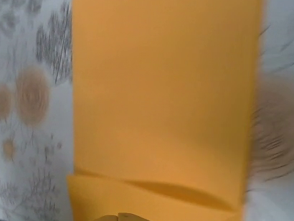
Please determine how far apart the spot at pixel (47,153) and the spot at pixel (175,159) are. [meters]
approx 0.10 meters
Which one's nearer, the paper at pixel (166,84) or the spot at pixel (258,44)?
The spot at pixel (258,44) is the nearer one.
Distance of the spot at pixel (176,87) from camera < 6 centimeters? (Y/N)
N
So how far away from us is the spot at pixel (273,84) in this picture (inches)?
The camera is 4 inches from the spot at pixel (273,84).
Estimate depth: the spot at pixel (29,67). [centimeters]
About 19 centimeters.
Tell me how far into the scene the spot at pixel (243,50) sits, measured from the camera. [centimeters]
The depth is 11 centimeters.
